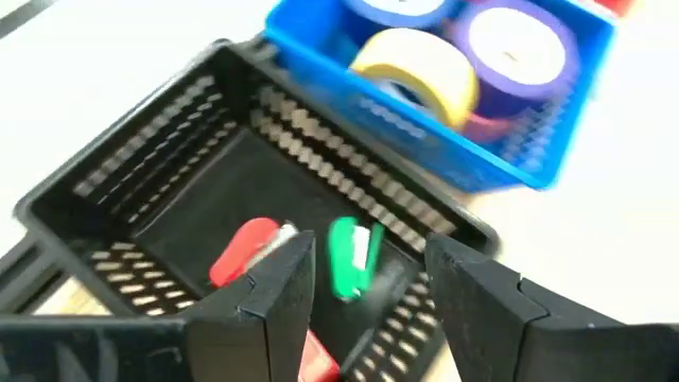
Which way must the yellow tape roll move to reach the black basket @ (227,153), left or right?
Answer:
left
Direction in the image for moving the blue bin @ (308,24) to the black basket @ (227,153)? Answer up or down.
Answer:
down
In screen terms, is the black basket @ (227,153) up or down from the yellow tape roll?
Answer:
down
